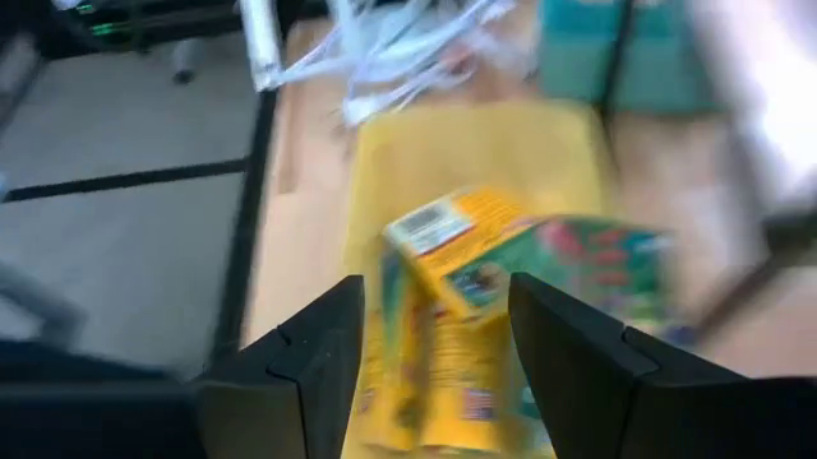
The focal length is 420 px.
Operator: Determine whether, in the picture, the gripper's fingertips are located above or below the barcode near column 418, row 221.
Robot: below
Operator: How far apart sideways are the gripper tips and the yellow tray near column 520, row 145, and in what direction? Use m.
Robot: 0.059 to the right
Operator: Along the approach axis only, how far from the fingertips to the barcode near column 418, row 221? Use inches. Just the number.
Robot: 5.5
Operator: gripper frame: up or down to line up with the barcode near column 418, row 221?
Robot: down
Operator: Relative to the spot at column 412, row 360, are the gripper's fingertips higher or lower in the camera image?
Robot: higher
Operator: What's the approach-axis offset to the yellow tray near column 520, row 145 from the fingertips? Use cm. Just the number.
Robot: 15.8
